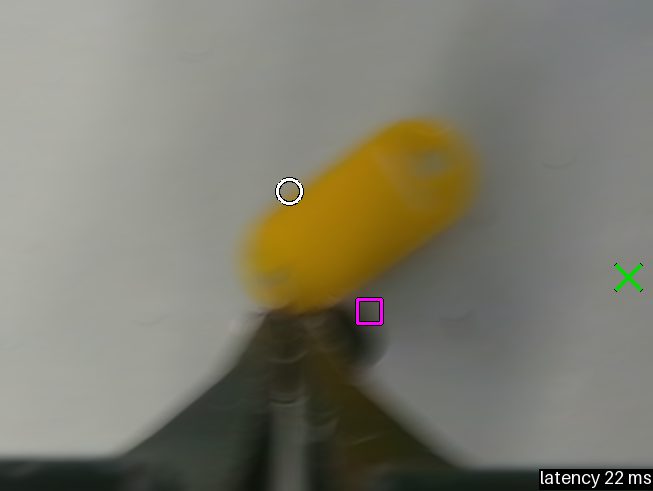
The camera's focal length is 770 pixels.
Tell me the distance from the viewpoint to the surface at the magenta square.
6.0 inches from the camera.

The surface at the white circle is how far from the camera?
Roughly 6.1 inches.

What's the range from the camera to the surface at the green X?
Its depth is about 5.6 inches.

